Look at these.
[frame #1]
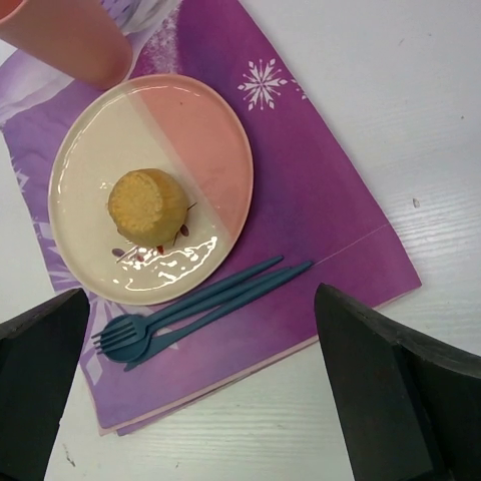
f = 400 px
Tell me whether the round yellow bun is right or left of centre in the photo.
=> Left
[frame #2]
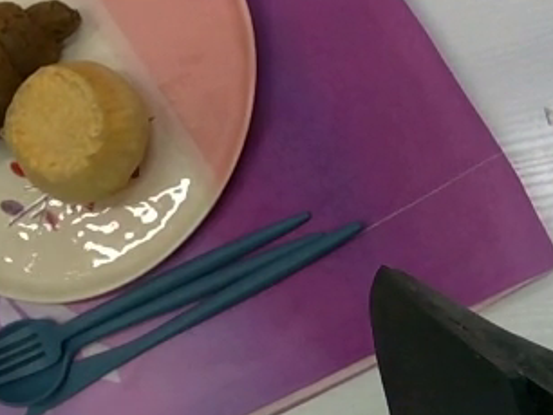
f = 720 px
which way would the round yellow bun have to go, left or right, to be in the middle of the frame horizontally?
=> Right
